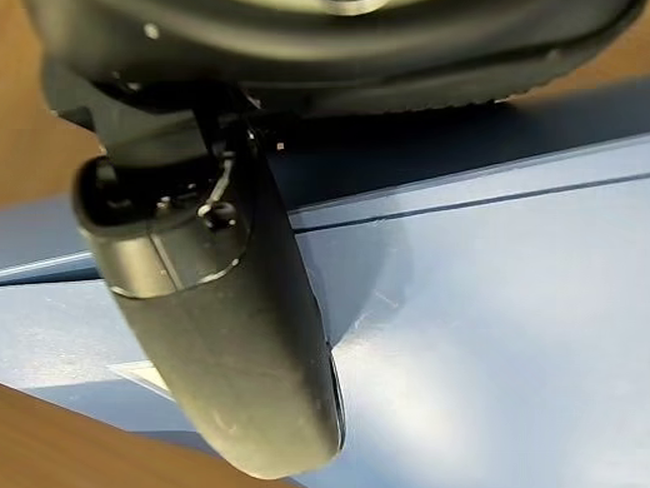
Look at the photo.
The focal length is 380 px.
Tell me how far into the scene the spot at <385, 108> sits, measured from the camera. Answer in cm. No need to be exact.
6 cm
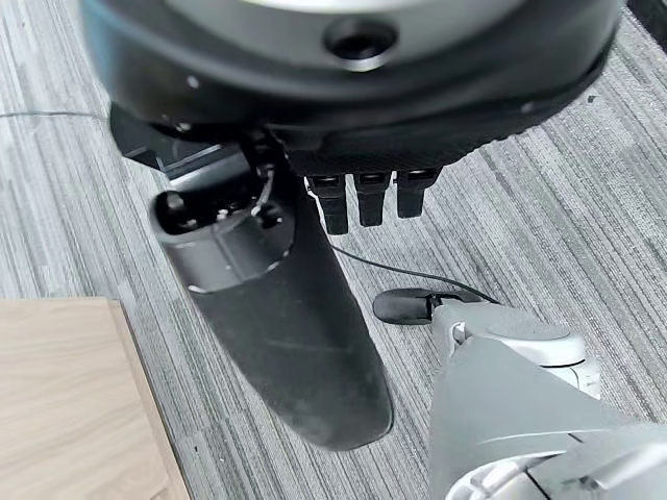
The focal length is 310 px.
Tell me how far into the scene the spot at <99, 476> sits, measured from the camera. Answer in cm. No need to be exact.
51 cm
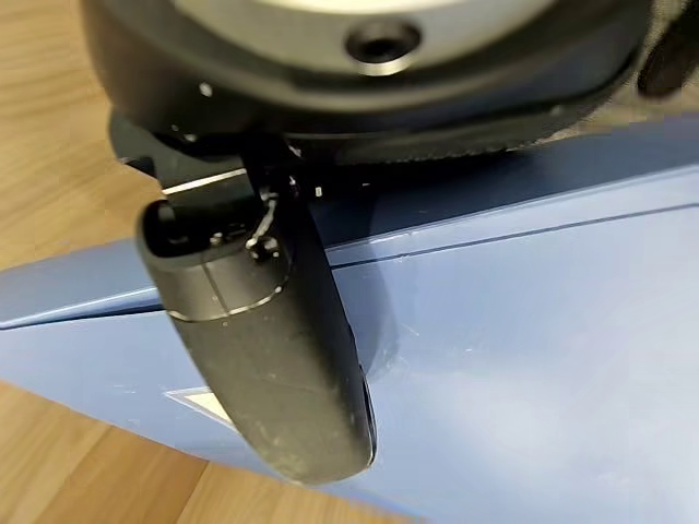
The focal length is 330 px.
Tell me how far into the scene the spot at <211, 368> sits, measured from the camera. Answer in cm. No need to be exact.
7 cm
